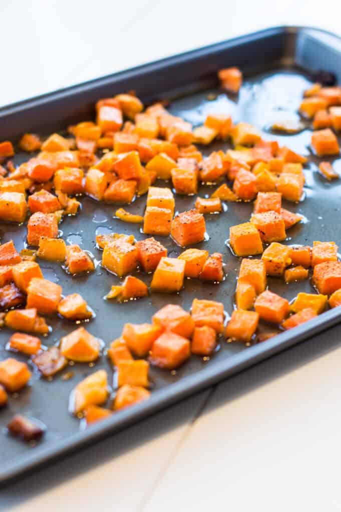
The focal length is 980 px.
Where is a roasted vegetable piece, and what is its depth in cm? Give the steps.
Location: (89, 391)
Opposite edges: (72, 409), (106, 375)
Apparent size = √((106 − 72)² + (409 − 375)²) = 48 px
True size ≈ 2.3 cm
Depth = focal length × true size / apparent size = 980 × 2.3 / 48 = 47.0 cm
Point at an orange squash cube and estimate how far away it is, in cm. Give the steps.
Location: (174, 320)
Opposite edges: (155, 312), (193, 328)
Apparent size = √((193 − 155)² + (328 − 312)²) = 41 px
True size ≈ 2.0 cm
Depth = focal length × true size / apparent size = 980 × 2.0 / 41 = 47.8 cm
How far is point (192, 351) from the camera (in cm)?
48.7
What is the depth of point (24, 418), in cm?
45.5
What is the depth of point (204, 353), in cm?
48.6
